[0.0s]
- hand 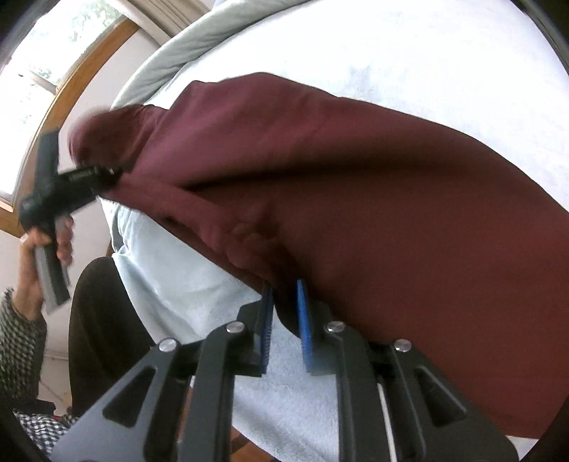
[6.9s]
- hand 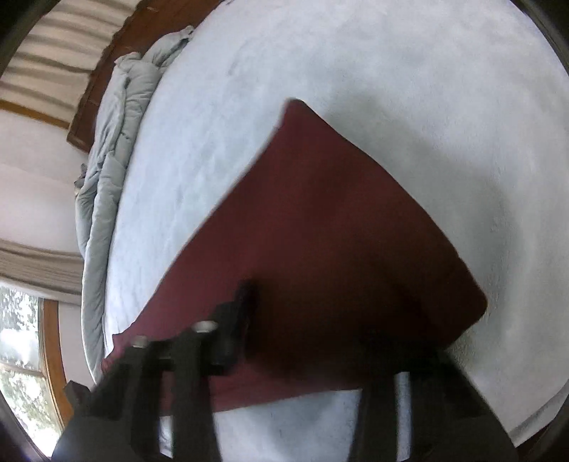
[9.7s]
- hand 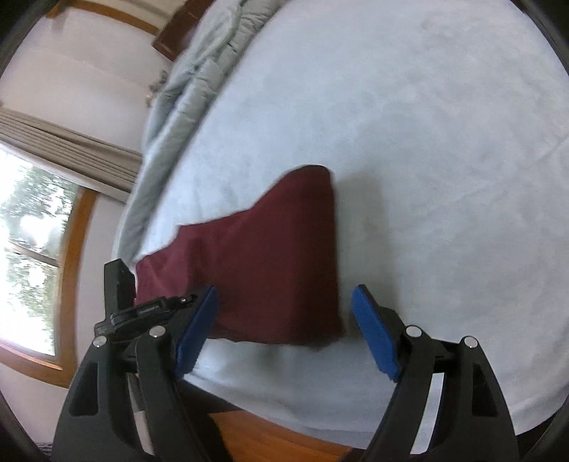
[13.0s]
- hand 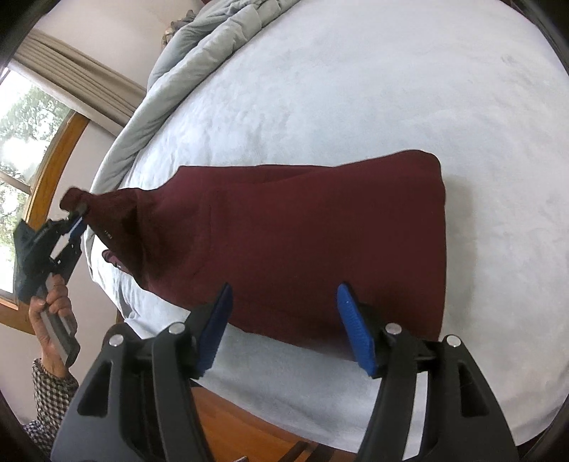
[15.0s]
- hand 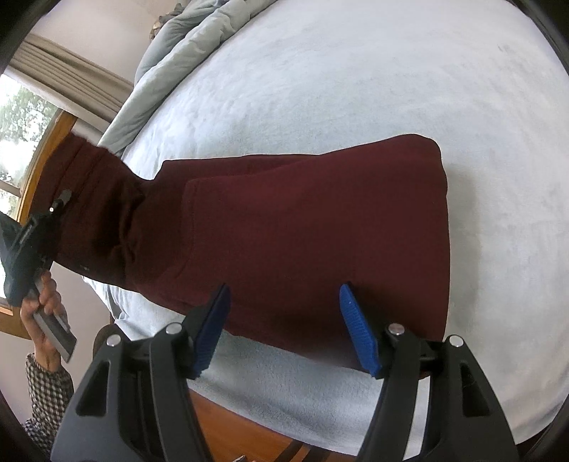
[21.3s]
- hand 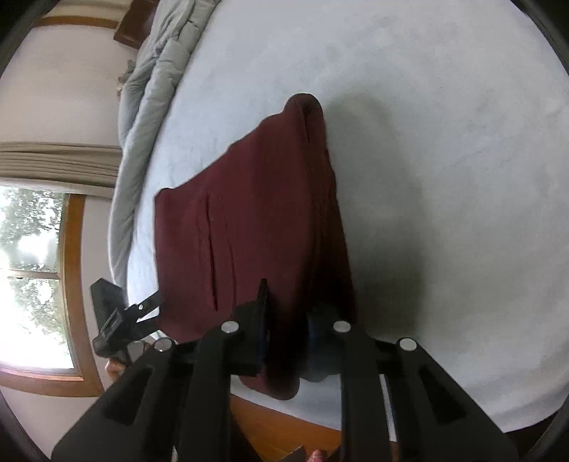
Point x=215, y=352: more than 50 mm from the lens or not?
Yes
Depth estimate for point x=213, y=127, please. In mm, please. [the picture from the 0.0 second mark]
185 mm
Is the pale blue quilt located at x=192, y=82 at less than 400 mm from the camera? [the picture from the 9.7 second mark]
No
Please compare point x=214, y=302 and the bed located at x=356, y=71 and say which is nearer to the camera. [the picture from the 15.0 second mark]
Point x=214, y=302
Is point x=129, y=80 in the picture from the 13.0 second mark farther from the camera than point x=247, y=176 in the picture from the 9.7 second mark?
Yes
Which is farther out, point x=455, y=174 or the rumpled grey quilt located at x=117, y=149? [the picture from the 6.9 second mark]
The rumpled grey quilt located at x=117, y=149
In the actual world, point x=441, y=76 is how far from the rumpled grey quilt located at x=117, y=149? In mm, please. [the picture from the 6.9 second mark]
1096 mm
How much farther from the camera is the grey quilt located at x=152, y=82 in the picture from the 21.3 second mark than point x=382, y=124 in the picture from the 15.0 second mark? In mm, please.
407 mm
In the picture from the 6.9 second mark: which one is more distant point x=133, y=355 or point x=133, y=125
Point x=133, y=125
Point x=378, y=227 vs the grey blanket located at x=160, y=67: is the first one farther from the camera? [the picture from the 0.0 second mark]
No
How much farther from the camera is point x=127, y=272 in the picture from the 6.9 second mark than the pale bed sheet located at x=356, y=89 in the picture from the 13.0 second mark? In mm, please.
170 mm
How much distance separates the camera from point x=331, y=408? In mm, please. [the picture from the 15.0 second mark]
128 mm
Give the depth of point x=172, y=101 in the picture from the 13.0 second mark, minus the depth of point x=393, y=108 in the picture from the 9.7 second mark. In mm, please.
401 mm
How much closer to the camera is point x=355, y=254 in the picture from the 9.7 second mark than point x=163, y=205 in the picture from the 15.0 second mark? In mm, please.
35 mm
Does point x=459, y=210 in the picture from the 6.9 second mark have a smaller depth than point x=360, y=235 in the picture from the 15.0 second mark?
Yes
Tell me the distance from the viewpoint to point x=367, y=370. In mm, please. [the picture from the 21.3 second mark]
59 mm
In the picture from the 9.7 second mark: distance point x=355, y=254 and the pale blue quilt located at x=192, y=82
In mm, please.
987 mm
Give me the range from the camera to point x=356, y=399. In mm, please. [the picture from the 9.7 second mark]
136 mm
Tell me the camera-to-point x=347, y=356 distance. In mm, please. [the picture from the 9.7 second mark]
157 mm
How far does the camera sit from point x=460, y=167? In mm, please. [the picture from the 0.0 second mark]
110 mm
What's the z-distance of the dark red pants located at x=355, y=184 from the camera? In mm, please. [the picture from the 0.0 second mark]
138 mm
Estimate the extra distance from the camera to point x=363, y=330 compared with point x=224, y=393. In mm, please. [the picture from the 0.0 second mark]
65 mm
